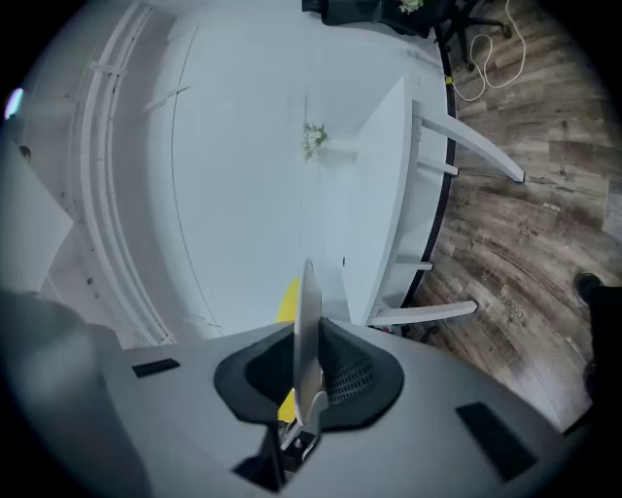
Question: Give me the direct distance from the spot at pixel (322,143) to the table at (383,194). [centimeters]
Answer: 52.8 centimeters

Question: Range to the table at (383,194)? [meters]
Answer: 0.426 meters

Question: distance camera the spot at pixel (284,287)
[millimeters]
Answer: 1297 millimeters

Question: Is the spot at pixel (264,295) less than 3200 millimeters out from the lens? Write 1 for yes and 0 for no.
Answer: 1

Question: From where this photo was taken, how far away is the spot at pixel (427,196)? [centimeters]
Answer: 90.2 centimeters

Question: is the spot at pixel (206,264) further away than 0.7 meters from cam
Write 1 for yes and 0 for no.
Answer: 1

